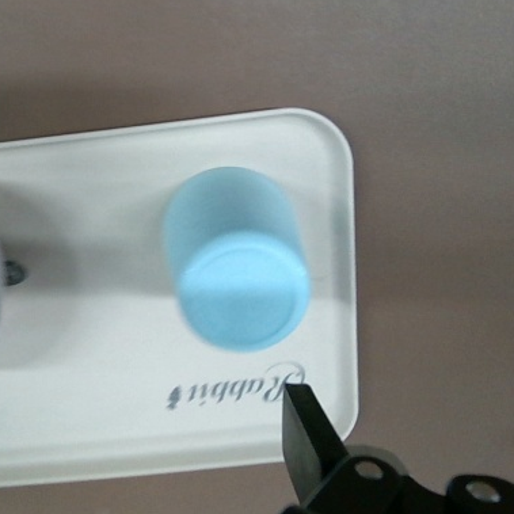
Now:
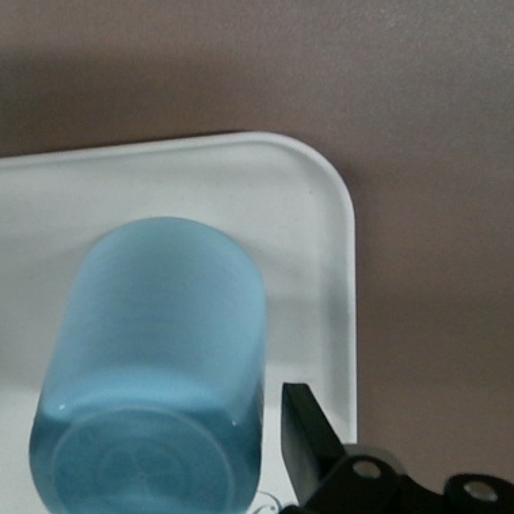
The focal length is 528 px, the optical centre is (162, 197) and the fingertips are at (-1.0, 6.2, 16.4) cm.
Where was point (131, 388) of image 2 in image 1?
[238, 240]
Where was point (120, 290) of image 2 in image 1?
[212, 202]
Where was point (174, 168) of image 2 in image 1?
[232, 133]
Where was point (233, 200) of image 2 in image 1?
[272, 153]
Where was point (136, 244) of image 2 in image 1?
[212, 180]
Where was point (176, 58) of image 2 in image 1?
[235, 62]
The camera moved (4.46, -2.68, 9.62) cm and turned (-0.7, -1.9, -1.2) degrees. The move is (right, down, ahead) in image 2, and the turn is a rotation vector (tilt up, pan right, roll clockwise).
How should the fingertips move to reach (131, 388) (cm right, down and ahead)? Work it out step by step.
Match in image 1: (238, 240)
Lens distortion: small
With the camera's turn undone = (238, 240) rotated by (0.7, 1.9, 1.2) degrees = (255, 235)
Disparity in y = 235 - 388 = -153 px
Pixels from centre = 235 - 197 = 38 px
Depth = (focal length · move down - pixels from centre · move ahead) / disparity = (528 · (-2.68) - 38 · 9.62) / (-153) = (-1415.04 - 365.56) / (-153) = -1780.6 / (-153) = 11.6 cm
Right of the camera = (x - centre x) · depth / focal length = (131 - 162) · 11.6 / 528 = -0.7 cm
Down from the camera = (y - centre y) · depth / focal length = (388 - 197) · 11.6 / 528 = 4.2 cm
Offset = (right, down, depth) - fingertips = (-0.7, 4.2, 11.6) - (-1.0, 6.2, 16.4) = (0.3, -2.0, -4.8) cm
Is that point where the fingertips would close? no
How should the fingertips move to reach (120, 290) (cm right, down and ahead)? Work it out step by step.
Match in image 1: (212, 202)
Lens distortion: small
With the camera's turn undone = (212, 202) rotated by (0.7, 1.9, 1.2) degrees = (230, 197)
Disparity in x = 230 - 120 = 110 px
Pixels from centre = 230 - 162 = 68 px
Depth = (focal length · move right - pixels from centre · move ahead) / disparity = (528 · 4.46 - 68 · 9.62) / 110 = (2354.88 - 654.16) / 110 = 1700.72 / 110 = 15.5 cm
Right of the camera = (x - centre x) · depth / focal length = (120 - 162) · 15.5 / 528 = -1.2 cm
Down from the camera = (y - centre y) · depth / focal length = (290 - 197) · 15.5 / 528 = 2.7 cm
Offset = (right, down, depth) - fingertips = (-1.2, 2.7, 15.5) - (-1.0, 6.2, 16.4) = (-0.2, -3.5, -0.9) cm
Is that point where the fingertips would close? no
